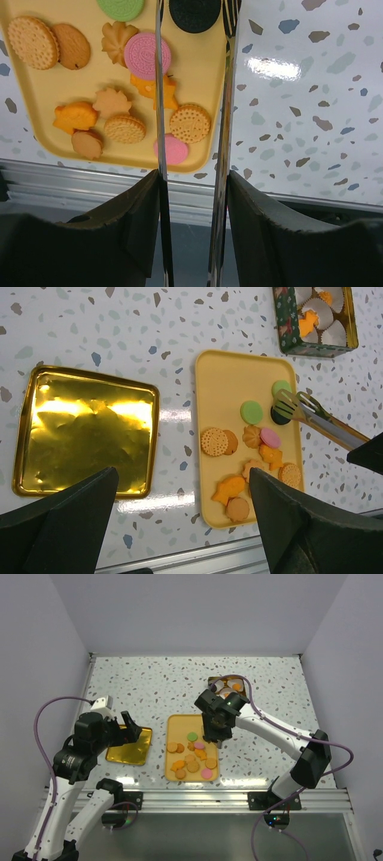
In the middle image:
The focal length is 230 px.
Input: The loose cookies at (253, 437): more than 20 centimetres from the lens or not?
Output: yes
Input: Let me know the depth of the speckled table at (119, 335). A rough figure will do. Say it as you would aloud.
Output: thirty-six centimetres
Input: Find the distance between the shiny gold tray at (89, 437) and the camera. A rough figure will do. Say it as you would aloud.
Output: thirty-three centimetres
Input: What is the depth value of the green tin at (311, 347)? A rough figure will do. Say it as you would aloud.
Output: forty-five centimetres
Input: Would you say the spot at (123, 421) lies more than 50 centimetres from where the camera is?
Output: no
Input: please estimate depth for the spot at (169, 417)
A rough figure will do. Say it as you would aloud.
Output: thirty-eight centimetres
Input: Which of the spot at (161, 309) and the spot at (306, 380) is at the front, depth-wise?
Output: the spot at (161, 309)
